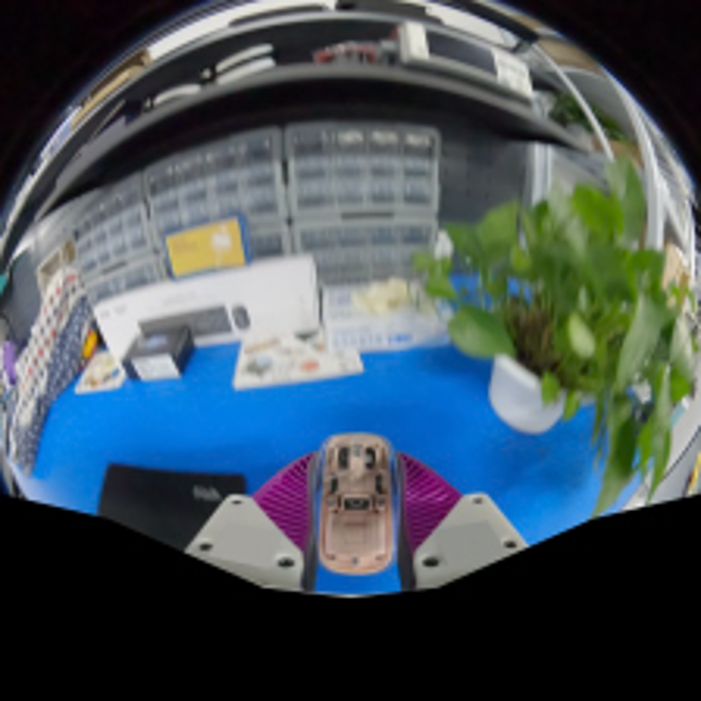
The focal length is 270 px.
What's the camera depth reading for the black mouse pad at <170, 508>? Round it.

about 23 cm

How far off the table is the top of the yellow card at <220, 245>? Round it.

about 22 cm

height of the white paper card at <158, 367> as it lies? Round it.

about 5 cm

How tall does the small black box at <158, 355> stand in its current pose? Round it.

about 6 cm

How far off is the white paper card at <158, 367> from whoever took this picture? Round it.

about 41 cm

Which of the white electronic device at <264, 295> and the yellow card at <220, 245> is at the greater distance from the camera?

the white electronic device

